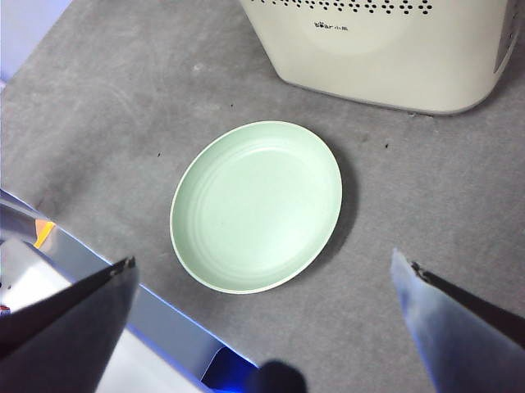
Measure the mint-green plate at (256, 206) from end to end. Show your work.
True span ≈ 19.6 cm
Edge pixels: (189, 273), (321, 141)
Span in pixels = √((321 - 189)² + (273 - 141)²) = 187 px
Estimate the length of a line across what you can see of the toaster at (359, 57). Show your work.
True span ≈ 23.5 cm
Edge pixels: (269, 57), (509, 57)
Span in pixels = 509 - 269 = 240 px
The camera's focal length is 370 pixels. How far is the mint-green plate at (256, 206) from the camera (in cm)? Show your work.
Distance from the camera = focal length · true span / span in pixels = 370 · 19.6 / 187 = 38.8 cm
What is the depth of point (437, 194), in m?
0.350
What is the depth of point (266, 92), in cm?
48.2
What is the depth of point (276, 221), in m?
0.392
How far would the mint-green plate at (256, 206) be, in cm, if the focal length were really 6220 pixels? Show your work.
Distance from the camera = focal length · true span / span in pixels = 6220 · 19.6 / 187 = 651.9 cm
